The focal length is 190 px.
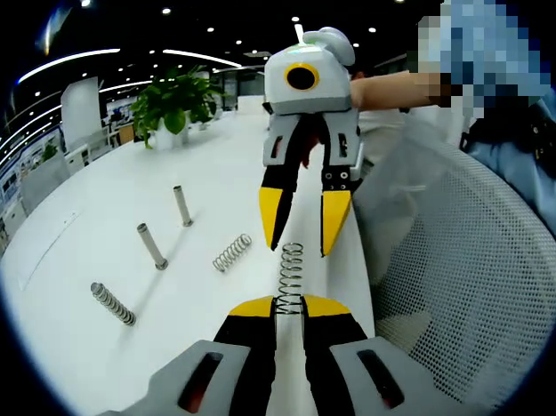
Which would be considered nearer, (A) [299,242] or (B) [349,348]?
(B) [349,348]

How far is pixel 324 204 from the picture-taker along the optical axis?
13.6 cm

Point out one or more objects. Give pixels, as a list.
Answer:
- held spring (290, 264)

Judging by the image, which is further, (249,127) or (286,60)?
(249,127)

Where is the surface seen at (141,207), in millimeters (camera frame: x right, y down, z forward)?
(-254, -1, 284)

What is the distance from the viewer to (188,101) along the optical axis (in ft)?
1.65

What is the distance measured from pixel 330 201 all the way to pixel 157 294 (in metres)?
0.19

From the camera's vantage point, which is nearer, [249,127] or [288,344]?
[288,344]

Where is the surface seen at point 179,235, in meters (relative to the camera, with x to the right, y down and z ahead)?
(-0.135, 0.037, 0.232)

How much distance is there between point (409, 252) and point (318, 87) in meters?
0.20

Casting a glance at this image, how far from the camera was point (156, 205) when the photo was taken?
0.946 ft

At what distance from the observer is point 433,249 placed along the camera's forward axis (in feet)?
0.52

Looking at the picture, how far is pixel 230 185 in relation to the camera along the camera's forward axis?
1.146 feet

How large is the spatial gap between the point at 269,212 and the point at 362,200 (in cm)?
20.3

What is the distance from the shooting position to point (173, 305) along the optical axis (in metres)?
0.15

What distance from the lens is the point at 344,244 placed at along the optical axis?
8.79 inches

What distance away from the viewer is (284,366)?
108 mm

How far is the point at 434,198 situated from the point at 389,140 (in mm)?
671
